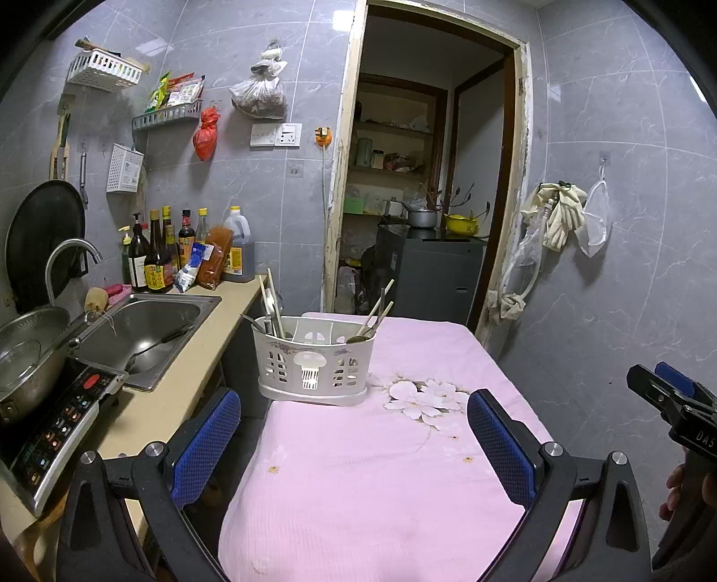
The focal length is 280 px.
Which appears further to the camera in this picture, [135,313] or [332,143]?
[332,143]

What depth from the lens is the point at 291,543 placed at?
21.4 cm

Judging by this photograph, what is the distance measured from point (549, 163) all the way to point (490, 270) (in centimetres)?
56.9

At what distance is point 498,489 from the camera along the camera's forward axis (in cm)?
28.6

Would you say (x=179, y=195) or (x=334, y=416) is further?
(x=179, y=195)

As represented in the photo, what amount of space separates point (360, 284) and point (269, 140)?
139.2cm

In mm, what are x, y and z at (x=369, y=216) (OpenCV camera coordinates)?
(120, -777, 2138)

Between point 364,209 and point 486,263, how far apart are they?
1191 millimetres

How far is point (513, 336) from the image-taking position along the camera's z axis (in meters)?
1.11

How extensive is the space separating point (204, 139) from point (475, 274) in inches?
57.84

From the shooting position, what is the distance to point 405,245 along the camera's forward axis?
1323 millimetres

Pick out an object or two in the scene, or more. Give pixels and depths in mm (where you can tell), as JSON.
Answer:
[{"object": "steel sink", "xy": [143, 326], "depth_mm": 683}, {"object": "doorway", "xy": [426, 178], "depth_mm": 2040}, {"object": "white slotted utensil caddy", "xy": [313, 360], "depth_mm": 393}, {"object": "steel pot", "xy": [27, 358]}, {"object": "induction cooker", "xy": [58, 425]}, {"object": "pink cloth-covered table", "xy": [381, 469], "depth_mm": 326}]

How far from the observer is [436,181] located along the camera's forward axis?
197.2cm

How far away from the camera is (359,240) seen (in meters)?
2.18

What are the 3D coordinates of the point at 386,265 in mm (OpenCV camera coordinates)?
(188, -267, 1570)

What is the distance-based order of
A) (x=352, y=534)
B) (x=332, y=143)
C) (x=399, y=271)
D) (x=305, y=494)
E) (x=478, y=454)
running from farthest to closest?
1. (x=399, y=271)
2. (x=332, y=143)
3. (x=478, y=454)
4. (x=305, y=494)
5. (x=352, y=534)

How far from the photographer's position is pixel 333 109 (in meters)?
0.74

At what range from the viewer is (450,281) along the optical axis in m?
1.46
